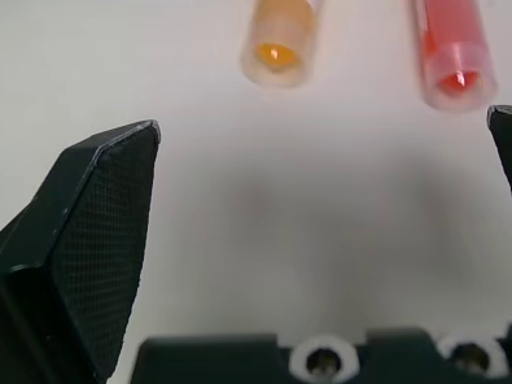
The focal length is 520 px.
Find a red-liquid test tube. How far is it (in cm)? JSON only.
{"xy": [458, 75], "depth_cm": 20.8}
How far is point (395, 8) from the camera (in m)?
0.247
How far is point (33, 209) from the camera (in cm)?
6.7
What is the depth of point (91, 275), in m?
0.070
